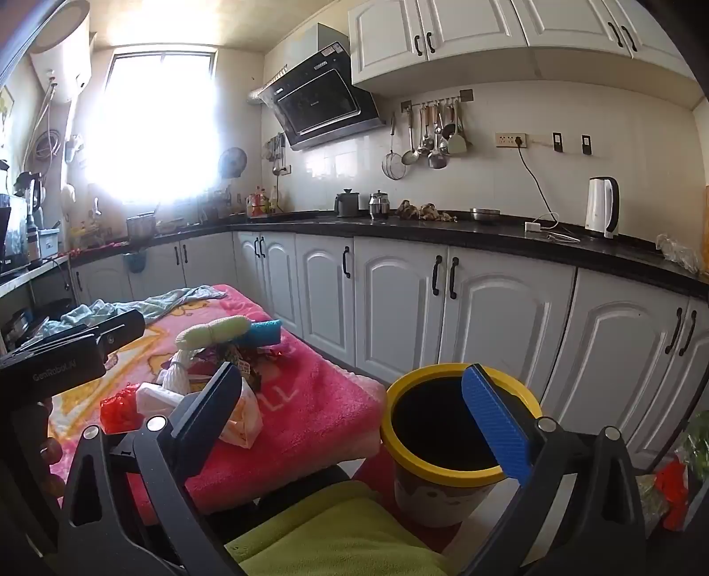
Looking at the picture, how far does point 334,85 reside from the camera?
128.3cm

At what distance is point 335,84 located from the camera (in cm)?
126.5

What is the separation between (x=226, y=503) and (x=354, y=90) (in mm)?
1743

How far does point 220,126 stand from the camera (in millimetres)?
2025

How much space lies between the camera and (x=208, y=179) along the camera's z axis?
2.08 metres

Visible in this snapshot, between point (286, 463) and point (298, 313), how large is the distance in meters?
1.25

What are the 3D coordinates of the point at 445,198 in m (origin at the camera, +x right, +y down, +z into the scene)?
(0.483, -0.479, 1.292)

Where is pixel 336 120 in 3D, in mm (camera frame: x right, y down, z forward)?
(-103, -1107, 1510)

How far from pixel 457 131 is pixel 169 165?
2.23 metres

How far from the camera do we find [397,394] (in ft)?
1.44

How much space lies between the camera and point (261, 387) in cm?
38.1

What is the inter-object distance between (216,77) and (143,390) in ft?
9.68

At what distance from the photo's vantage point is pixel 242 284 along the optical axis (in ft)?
6.36

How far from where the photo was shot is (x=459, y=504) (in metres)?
0.31

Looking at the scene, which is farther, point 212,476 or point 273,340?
point 273,340

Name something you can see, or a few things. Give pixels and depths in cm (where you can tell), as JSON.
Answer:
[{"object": "red plastic scrap", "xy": [120, 408]}, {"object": "yellow-rimmed bin", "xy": [443, 479], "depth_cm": 26.3}]

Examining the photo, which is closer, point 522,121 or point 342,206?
point 522,121

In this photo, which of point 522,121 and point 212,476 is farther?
point 522,121
